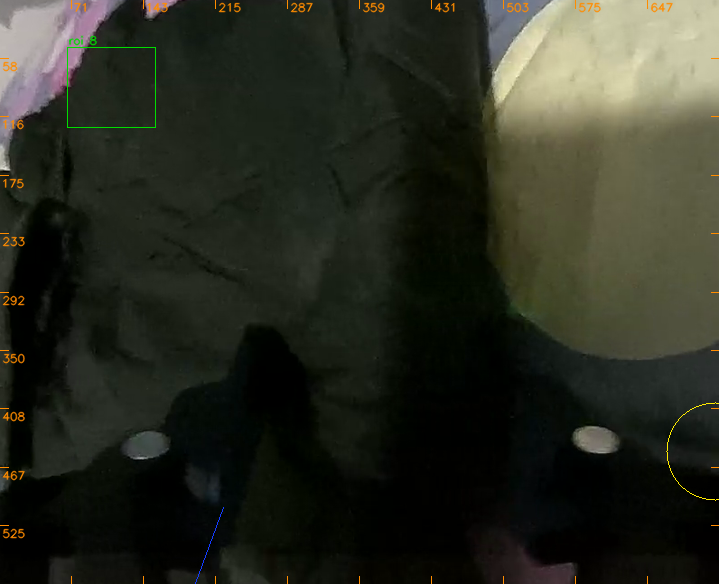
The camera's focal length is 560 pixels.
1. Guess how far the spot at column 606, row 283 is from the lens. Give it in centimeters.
Approximately 9.9 cm.
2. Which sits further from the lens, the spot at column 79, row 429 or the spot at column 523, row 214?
The spot at column 79, row 429.
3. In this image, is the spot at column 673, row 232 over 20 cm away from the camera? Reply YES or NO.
NO.
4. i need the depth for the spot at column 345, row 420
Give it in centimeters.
Approximately 10.2 cm.
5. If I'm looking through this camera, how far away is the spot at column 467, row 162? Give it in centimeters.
Approximately 11.5 cm.
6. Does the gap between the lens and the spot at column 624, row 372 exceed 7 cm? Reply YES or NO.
YES.
